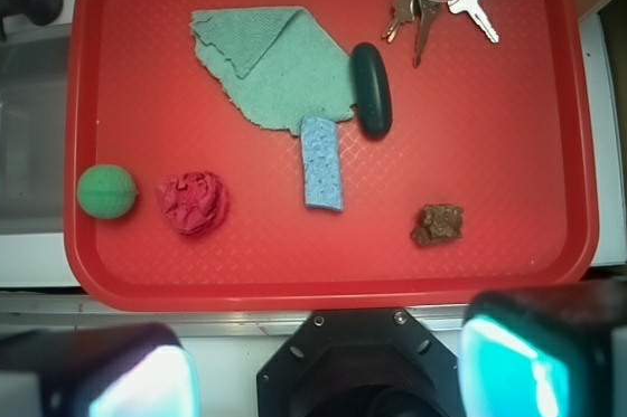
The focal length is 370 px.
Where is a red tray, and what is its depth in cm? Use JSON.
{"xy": [326, 277], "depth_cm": 30.9}
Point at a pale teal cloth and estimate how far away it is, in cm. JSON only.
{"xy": [277, 70], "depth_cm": 32.3}
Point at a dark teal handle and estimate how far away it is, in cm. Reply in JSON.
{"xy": [372, 88], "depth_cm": 30.2}
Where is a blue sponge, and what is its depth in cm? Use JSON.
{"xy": [321, 162], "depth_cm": 29.8}
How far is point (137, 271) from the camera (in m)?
0.30
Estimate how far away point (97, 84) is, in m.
0.31
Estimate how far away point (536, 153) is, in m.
0.32
